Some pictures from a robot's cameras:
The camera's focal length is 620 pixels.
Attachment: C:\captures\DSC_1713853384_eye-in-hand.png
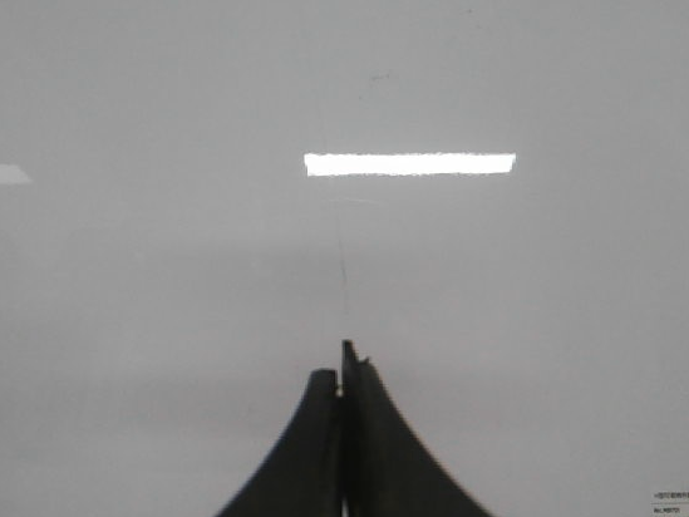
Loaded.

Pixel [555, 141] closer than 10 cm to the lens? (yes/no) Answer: no
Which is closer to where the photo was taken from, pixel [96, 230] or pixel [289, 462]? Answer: pixel [289, 462]
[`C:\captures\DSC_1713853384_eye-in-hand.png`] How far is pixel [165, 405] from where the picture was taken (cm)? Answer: 31.6 cm
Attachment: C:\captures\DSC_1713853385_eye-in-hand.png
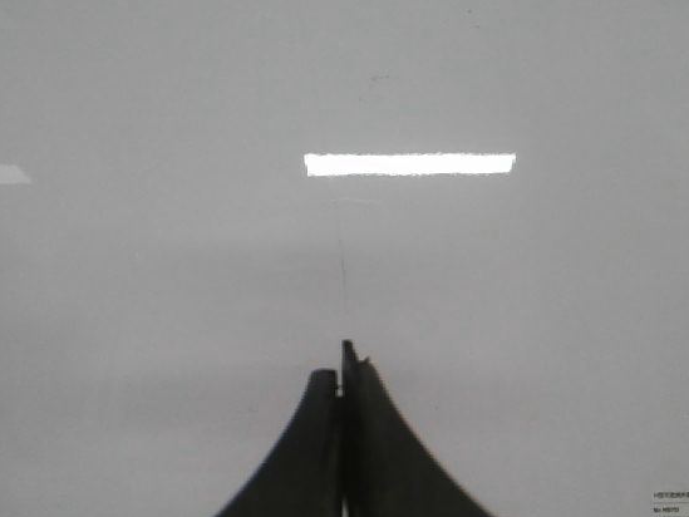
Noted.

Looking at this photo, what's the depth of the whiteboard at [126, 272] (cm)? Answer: 31.1 cm
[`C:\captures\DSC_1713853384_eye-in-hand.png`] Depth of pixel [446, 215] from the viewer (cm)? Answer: 30.4 cm
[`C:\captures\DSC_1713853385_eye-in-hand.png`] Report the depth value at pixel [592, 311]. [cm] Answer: 30.7 cm
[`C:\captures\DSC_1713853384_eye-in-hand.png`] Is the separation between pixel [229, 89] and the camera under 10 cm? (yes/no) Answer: no
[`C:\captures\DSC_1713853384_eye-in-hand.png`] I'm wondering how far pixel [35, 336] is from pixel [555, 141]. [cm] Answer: 27.7 cm
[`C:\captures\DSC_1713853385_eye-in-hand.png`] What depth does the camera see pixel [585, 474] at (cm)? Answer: 31.5 cm
